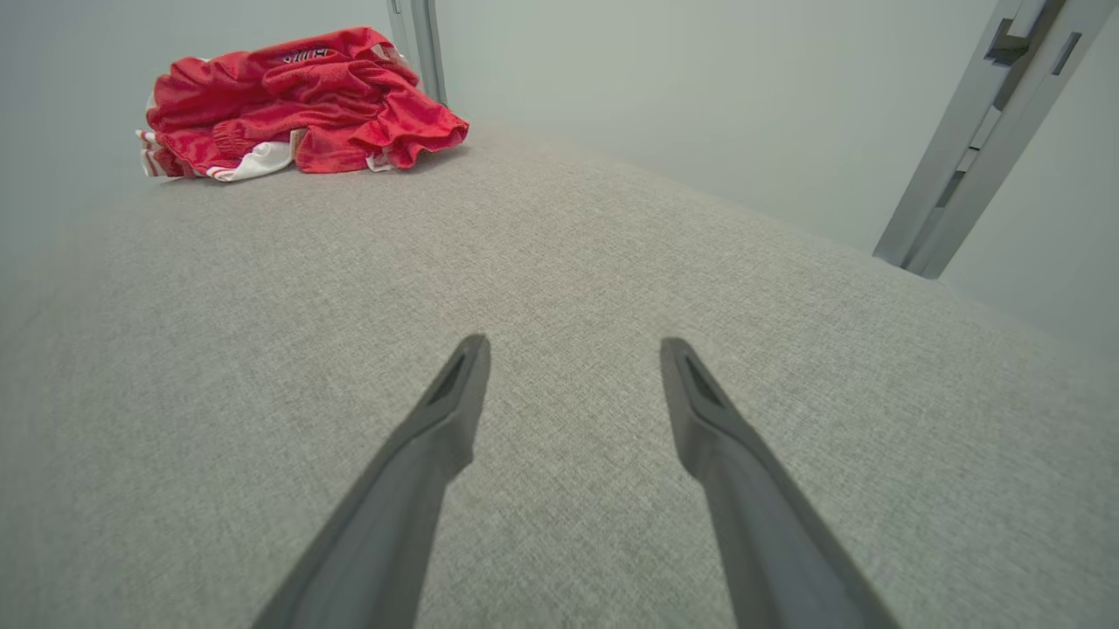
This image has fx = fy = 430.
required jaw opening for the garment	10.9 cm
